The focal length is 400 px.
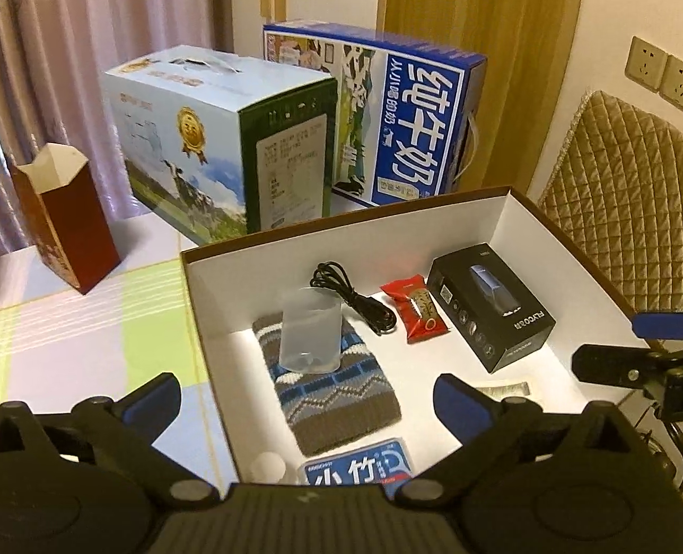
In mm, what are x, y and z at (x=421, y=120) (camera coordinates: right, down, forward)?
(93, -176, 416)

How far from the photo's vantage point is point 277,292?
36.0 centimetres

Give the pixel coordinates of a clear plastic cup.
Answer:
[310,332]

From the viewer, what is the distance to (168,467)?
6.4 centimetres

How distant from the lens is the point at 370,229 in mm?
354

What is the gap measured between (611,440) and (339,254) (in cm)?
29.9

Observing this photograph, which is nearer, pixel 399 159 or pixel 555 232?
pixel 555 232

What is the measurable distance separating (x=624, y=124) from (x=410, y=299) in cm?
60.3

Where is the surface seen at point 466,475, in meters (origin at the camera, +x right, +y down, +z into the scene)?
(0.024, 0.037, 0.065)

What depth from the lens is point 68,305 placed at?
1.235ft

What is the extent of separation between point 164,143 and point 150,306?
0.178 meters

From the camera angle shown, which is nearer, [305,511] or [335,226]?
[305,511]

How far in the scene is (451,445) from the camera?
31.5cm

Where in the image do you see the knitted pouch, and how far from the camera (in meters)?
(329, 385), 0.318 meters

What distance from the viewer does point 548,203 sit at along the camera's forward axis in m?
0.782

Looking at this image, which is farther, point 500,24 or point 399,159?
point 500,24

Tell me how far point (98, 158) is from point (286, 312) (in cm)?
116.3

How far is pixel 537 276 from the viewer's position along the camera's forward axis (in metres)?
0.392

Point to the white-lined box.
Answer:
(504, 215)

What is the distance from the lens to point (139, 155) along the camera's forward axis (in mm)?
434
